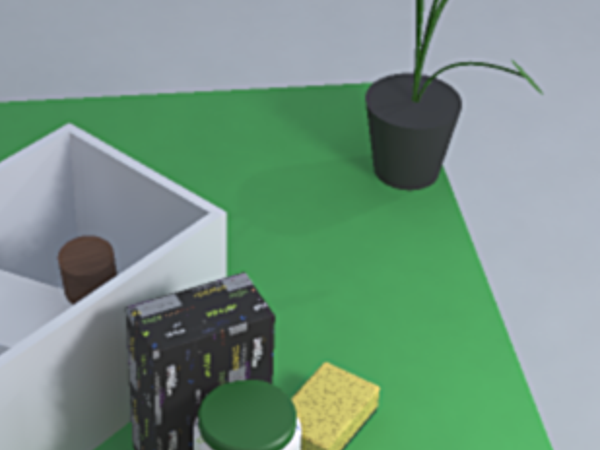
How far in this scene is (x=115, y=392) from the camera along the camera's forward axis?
1.328 meters

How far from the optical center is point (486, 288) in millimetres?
1531

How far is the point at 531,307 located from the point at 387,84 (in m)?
0.866

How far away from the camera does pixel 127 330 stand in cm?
125.0

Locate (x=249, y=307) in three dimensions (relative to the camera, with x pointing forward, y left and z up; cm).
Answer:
(123.9, 4.2, -6.9)

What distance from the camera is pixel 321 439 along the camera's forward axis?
4.318ft

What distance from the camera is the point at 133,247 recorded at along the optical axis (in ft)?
4.757

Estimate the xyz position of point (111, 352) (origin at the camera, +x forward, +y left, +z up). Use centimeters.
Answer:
(129.4, 16.3, -11.0)

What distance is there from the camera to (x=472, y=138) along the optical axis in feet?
9.084

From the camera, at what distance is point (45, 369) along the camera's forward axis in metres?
1.229

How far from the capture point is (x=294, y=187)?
1.650m
